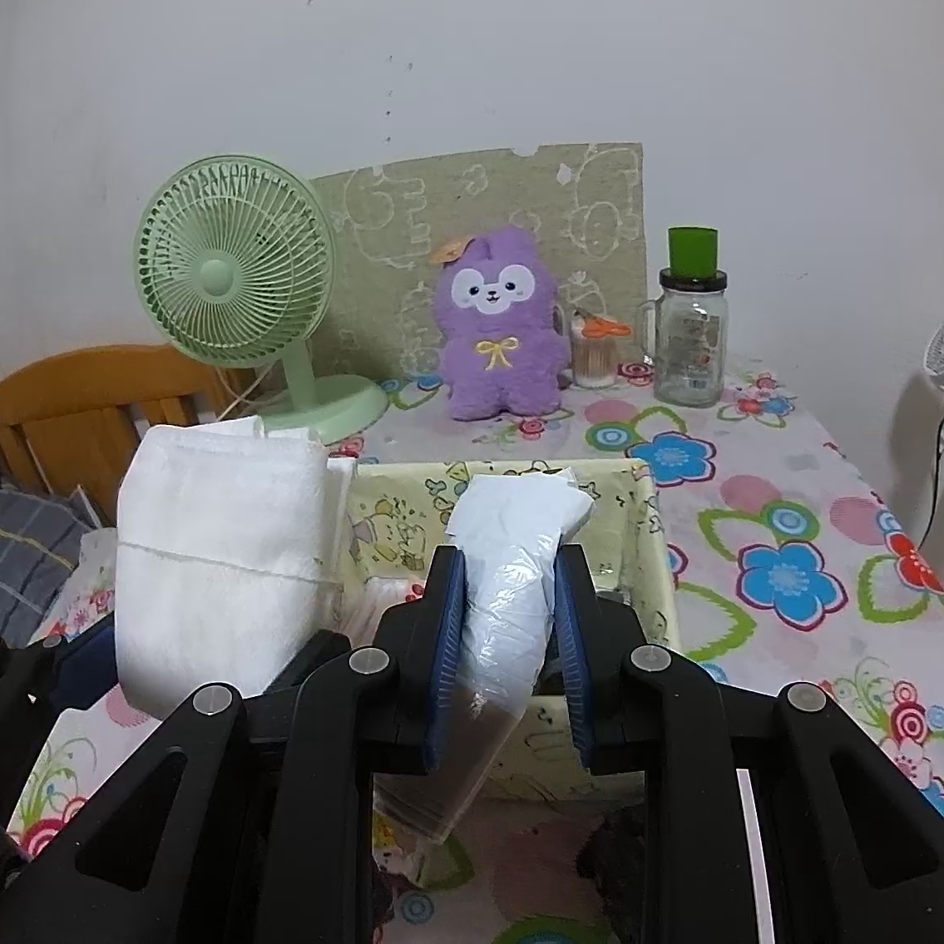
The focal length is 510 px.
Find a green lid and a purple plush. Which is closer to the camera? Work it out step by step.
Green lid: pixel (693, 247), depth ≈ 45.3 cm
Purple plush: pixel (503, 356), depth ≈ 51.8 cm
Compare the depths: 45.3 < 51.8
Closer: green lid
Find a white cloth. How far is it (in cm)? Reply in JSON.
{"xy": [230, 529], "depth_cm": 11.0}
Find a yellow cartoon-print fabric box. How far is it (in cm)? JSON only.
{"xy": [402, 506], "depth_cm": 29.5}
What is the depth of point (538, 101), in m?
0.504
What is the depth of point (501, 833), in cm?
18.2
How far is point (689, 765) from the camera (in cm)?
5.3
